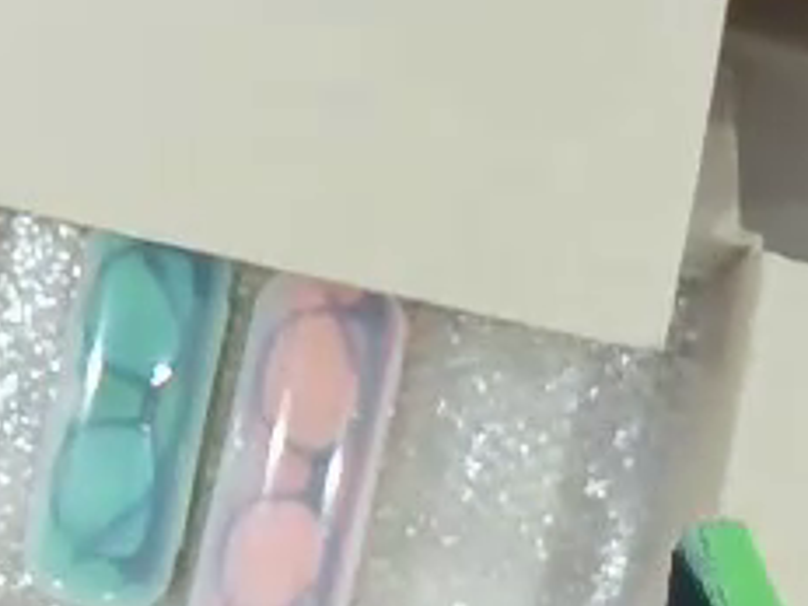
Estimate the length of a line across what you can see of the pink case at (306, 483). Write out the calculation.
Real span ≈ 6.4 cm
Edge pixels: (218, 464), (371, 497)
Span in pixels = √((371 − 218)² + (497 − 464)²) = 157 px
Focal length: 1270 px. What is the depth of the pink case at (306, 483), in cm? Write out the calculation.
Depth = focal length × real span ÷ span in pixels = 1270 × 6.4 ÷ 157 = 51.8 cm
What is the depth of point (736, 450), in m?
0.377
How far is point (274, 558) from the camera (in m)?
0.502
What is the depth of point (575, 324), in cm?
39.2
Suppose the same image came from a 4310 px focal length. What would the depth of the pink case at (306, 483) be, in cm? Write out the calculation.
Depth = focal length × real span ÷ span in pixels = 4310 × 6.4 ÷ 157 = 175.7 cm
